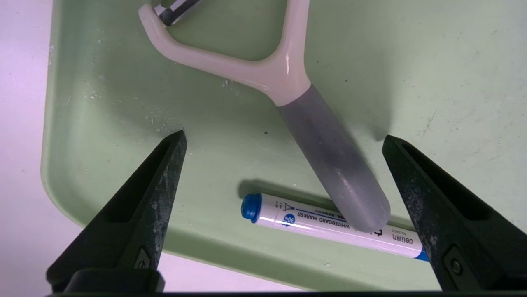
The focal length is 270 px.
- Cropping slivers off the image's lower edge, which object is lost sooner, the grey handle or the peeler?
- the grey handle
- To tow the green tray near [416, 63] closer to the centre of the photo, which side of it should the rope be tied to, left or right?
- left
